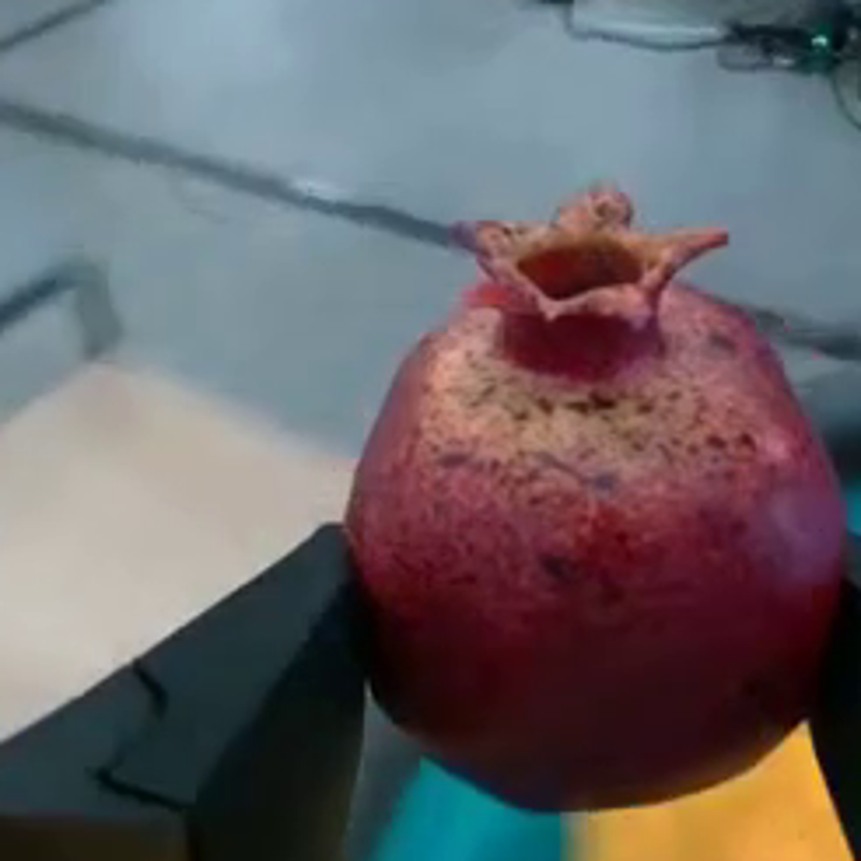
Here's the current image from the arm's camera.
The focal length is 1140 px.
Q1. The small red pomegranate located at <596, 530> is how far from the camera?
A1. 8 cm.

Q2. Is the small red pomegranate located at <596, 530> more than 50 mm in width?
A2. No.

